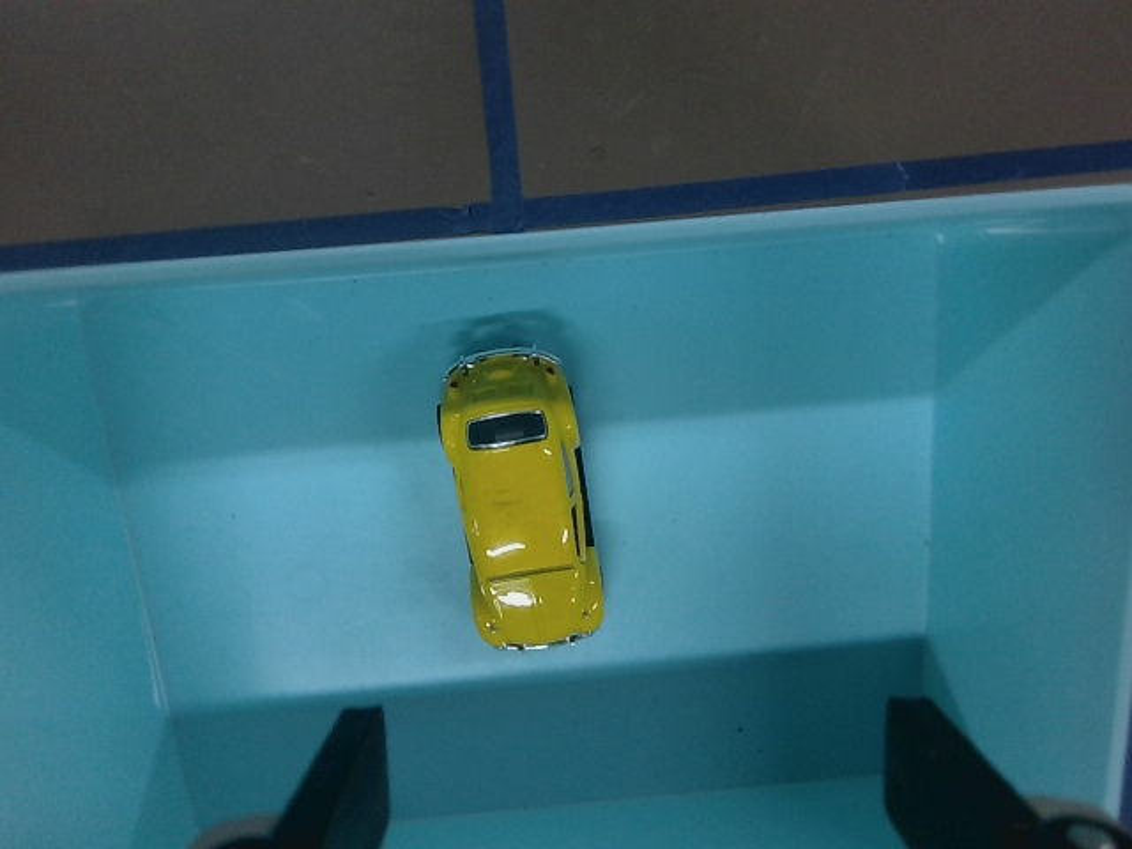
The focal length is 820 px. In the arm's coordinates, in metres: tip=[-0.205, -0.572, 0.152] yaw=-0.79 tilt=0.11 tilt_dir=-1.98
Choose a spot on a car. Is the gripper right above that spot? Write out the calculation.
Car: at (504, 414)
Spot straight below the gripper: (591, 528)
Error right in the image ≈ -0.027 m
Error up in the image ≈ 0.044 m
Image right, in the arm's axes = (cos(yaw), sin(yaw)) = (cos(-0.79), sin(-0.79)) = (0.704, -0.710)
Image up, in the arm's axes = (-sin(yaw), cos(yaw)) = (0.710, 0.704)
Move = error right × image right + error up × image up = -0.027 × (0.704, -0.710) + 0.044 × (0.710, 0.704) = (0.012, 0.050) m
Target = tip + move = (-0.205, -0.572) + (0.012, 0.050) = (-0.193, -0.522) m
Length of the move = √(0.012² + 0.050²) = 0.051 m
Lined up (within 0.02 m)? 0.051 ≥ 0.02, so no
